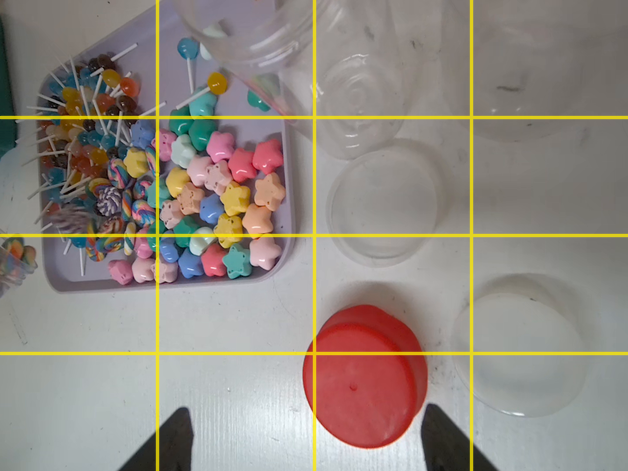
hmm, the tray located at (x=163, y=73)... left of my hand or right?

left

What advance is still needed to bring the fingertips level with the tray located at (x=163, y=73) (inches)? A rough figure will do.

9

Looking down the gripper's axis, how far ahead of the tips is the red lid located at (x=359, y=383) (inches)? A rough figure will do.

2

